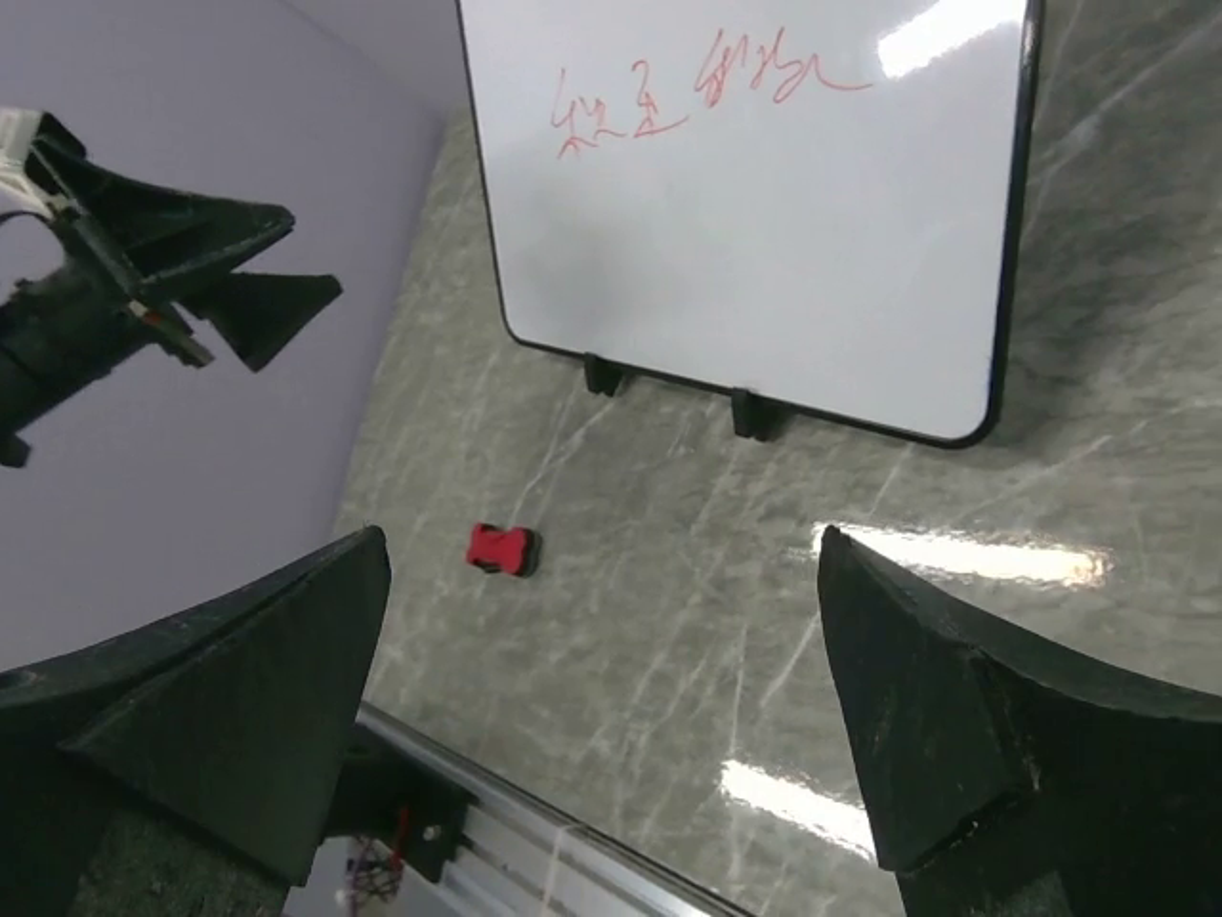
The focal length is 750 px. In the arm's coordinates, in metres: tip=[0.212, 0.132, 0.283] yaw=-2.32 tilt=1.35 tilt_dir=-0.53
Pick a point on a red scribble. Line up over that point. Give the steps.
Red scribble: at (728, 58)
Going straight down, the gripper lands at: (1045, 663)
Gap right in the picture ≈ -0.056 m
Gap up in the picture ≈ 0.298 m
Picture right, in the arm's axes = (cos(yaw), sin(yaw)) = (cos(-2.32), sin(-2.32)) = (-0.681, -0.732)
Picture up, in the arm's axes = (-sin(yaw), cos(yaw)) = (0.732, -0.681)
Move = gap right × picture right + gap up × picture up = -0.056 × (-0.681, -0.732) + 0.298 × (0.732, -0.681) = (0.256, -0.162) m
New position = tip + move = (0.212, 0.132) + (0.256, -0.162) = (0.468, -0.030) m
Distance to move = √(0.256² + (-0.162)²) = 0.303 m
Lined up before moving (within 0.02 m)? 0.303 ≥ 0.02, so no
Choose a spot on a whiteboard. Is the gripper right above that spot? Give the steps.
Whiteboard: at (760, 195)
Going straight down, the gripper lands at: (1045, 663)
Gap right in the picture ≈ -0.068 m
Gap up in the picture ≈ 0.240 m
Picture right, in the arm's axes = (cos(yaw), sin(yaw)) = (cos(-2.32), sin(-2.32)) = (-0.681, -0.732)
Picture up, in the arm's axes = (-sin(yaw), cos(yaw)) = (0.732, -0.681)
Move = gap right × picture right + gap up × picture up = -0.068 × (-0.681, -0.732) + 0.240 × (0.732, -0.681) = (0.222, -0.114) m
New position = tip + move = (0.212, 0.132) + (0.222, -0.114) = (0.434, 0.018) m
Distance to move = √(0.222² + (-0.114)²) = 0.250 m
Lined up (within 0.02 m)? 0.250 ≥ 0.02, so no
